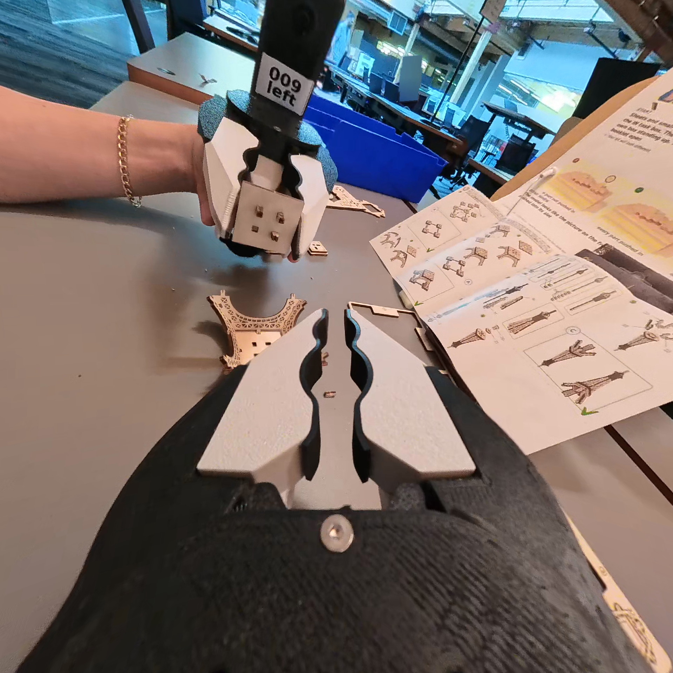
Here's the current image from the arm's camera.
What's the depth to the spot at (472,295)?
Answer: 315 millimeters
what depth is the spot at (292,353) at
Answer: 100 millimeters
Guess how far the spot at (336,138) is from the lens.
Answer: 525 millimeters
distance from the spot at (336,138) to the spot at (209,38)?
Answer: 2801 millimeters
